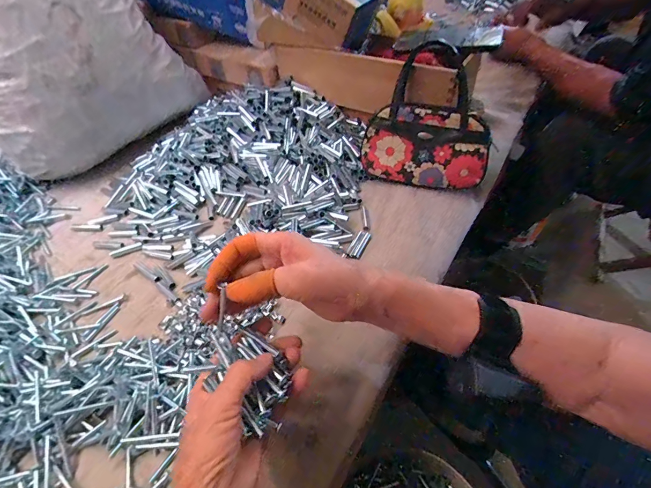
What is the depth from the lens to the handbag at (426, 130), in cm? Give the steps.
Opposite edges: (429, 41), (430, 189)
Physical size across the line of sight: about 22.8 cm
Size in the image = sqrt((430 - 429)^2 + (189 - 41)^2) = 148 px
Focal length: about 350 px
Depth = focal length * physical size / size in the image = 350 * 22.8 / 148 = 53.9 cm
